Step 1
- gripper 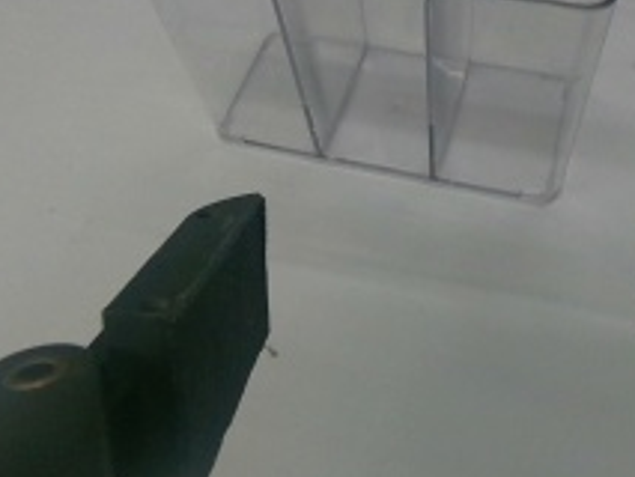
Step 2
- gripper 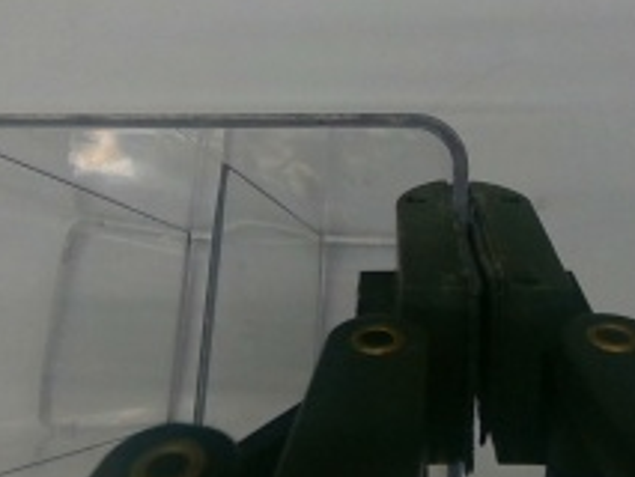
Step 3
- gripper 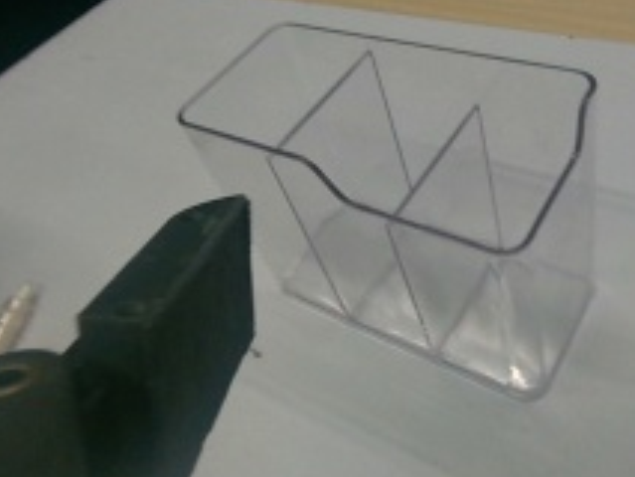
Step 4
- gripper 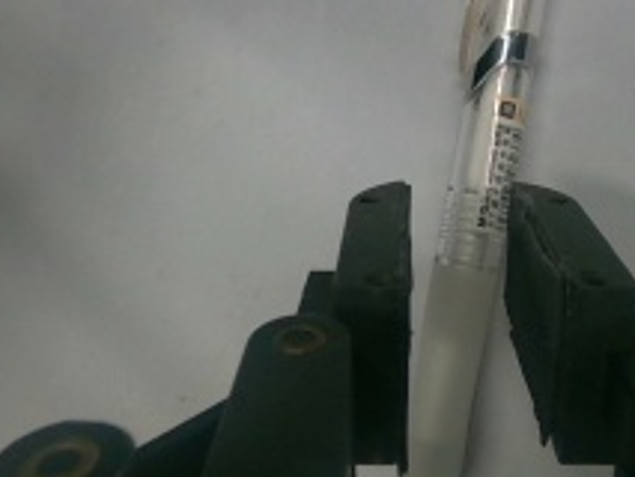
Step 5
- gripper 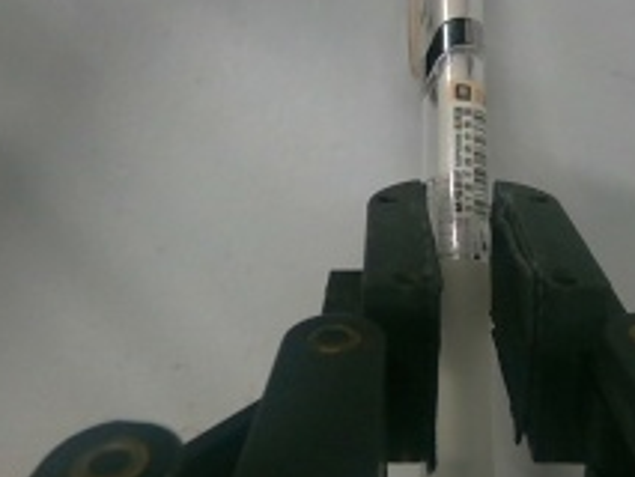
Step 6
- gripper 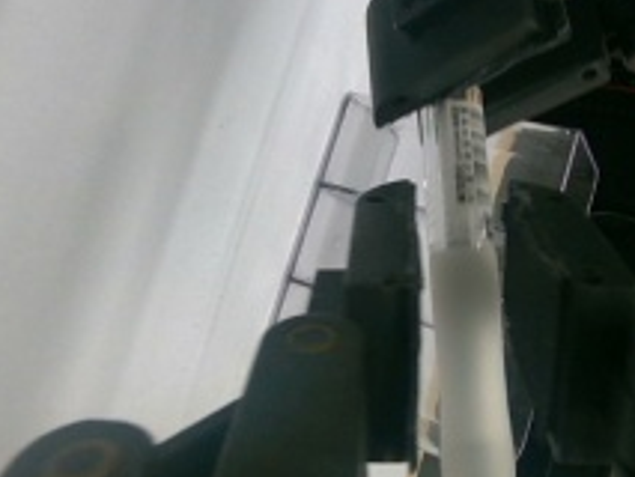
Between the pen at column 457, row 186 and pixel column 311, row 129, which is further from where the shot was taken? pixel column 311, row 129
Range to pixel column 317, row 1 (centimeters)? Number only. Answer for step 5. 15
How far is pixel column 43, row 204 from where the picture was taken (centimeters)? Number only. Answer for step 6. 17
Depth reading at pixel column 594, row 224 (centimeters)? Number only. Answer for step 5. 12
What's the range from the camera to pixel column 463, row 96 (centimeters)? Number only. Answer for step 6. 10
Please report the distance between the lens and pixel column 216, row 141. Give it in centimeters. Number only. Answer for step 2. 21
